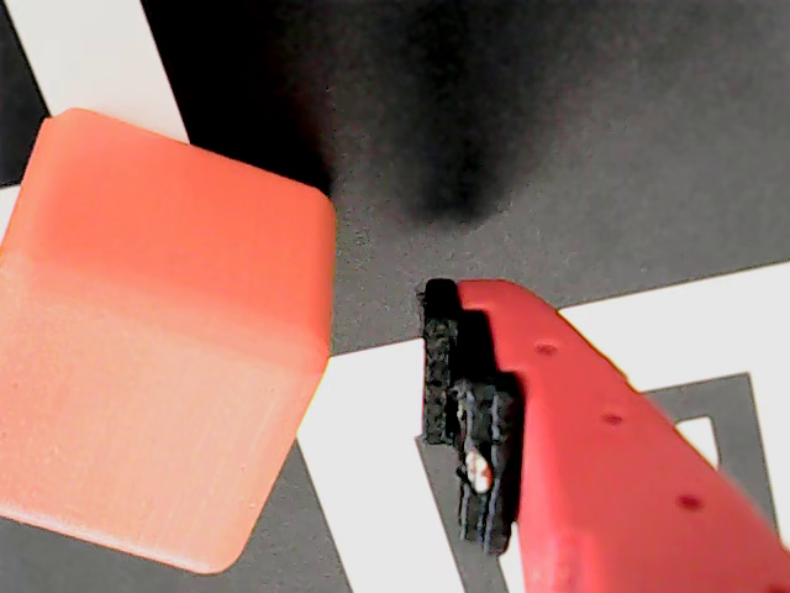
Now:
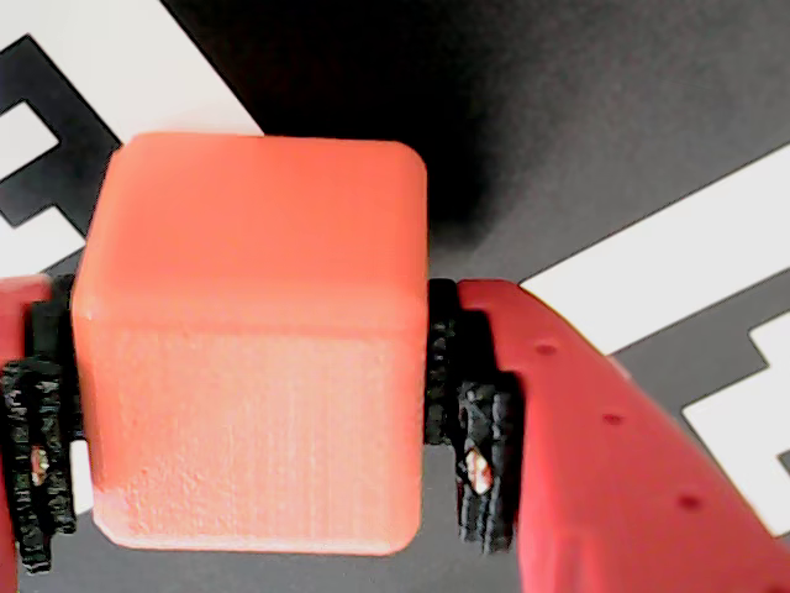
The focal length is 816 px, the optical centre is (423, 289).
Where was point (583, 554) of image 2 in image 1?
on the gripper
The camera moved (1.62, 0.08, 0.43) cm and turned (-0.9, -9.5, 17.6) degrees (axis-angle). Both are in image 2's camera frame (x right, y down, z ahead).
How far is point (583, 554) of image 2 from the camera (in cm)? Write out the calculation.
Match in image 1: it moves with the camera, so can't triangulate
Depth by eye ≈ 7.7 cm
